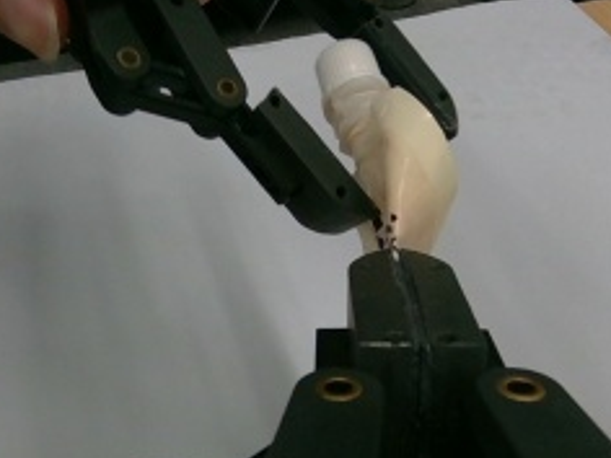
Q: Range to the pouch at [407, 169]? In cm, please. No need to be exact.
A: 14 cm
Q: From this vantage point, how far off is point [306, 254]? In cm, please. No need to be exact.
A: 32 cm
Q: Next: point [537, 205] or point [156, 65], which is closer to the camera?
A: point [156, 65]
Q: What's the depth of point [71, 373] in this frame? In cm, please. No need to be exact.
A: 28 cm
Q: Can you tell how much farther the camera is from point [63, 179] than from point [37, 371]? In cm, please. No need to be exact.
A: 8 cm
